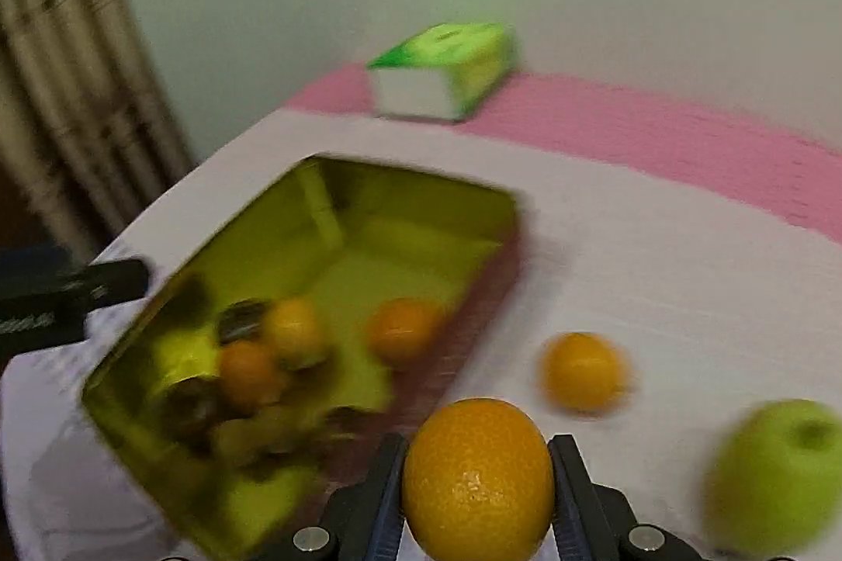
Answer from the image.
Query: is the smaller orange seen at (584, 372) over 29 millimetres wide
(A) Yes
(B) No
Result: (A) Yes
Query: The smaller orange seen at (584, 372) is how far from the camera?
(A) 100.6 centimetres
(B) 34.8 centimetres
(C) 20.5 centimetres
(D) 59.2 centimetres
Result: (C) 20.5 centimetres
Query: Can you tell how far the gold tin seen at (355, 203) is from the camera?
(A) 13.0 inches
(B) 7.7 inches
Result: (A) 13.0 inches
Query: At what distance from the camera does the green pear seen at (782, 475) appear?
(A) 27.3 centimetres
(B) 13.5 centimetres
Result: (B) 13.5 centimetres
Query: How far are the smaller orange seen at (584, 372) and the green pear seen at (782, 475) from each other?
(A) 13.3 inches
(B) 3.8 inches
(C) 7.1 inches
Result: (B) 3.8 inches
